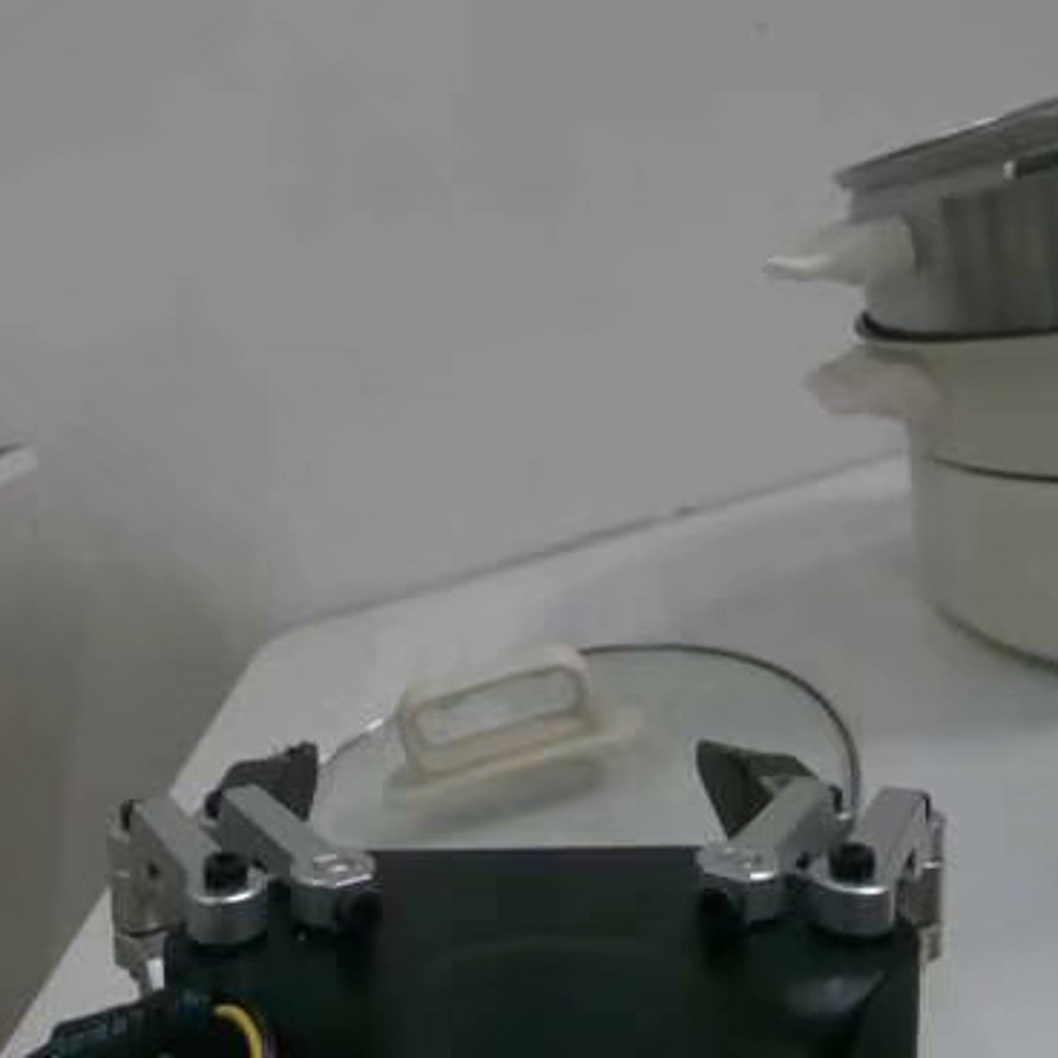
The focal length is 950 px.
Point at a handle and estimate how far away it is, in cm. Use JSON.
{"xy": [863, 251], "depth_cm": 38.8}
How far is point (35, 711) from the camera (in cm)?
84.4
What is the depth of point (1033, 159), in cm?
31.9
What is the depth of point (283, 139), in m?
0.695
